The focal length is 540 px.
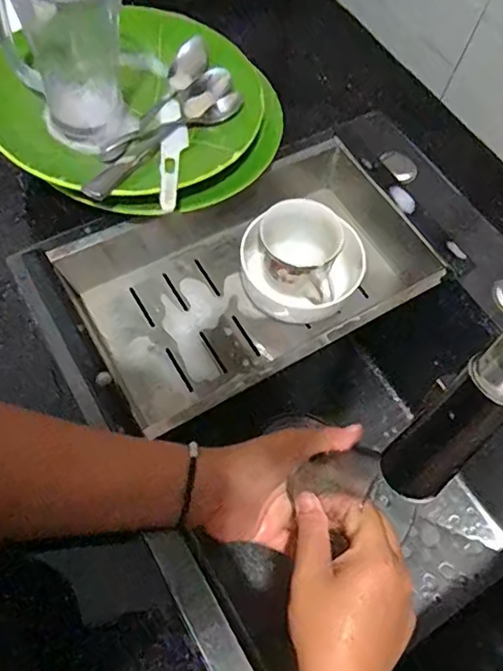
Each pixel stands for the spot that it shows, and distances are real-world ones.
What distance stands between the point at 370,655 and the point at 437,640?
309mm

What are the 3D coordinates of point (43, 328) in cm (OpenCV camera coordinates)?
(-17.6, -0.6, 45.4)

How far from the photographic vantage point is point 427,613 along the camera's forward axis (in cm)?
57.7

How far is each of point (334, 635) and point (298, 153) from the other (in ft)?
1.441

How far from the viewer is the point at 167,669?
1.161 feet

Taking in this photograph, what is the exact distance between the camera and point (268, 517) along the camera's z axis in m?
0.404

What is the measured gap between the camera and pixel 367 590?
314mm

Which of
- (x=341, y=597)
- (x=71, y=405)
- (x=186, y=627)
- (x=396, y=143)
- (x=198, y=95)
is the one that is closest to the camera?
(x=341, y=597)

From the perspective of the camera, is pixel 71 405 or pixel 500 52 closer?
pixel 71 405

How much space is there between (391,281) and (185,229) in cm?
21.7

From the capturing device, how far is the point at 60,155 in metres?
0.452

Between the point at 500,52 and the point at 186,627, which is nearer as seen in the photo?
the point at 186,627

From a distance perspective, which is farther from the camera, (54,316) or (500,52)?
(500,52)

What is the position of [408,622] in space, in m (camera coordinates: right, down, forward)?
(0.095, 0.173, 0.325)

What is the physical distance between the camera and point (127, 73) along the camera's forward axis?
20.37 inches

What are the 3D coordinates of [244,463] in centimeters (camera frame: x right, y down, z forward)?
(-0.5, 8.7, 36.7)

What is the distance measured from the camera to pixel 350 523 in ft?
1.140

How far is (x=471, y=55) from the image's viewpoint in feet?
1.845

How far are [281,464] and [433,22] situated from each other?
1.687 ft

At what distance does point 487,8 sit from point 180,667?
0.630 metres

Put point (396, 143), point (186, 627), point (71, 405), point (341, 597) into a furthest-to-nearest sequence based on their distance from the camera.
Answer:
point (396, 143) > point (71, 405) > point (186, 627) > point (341, 597)

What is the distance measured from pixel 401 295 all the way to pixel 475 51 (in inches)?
11.18

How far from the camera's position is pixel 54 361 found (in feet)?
1.464
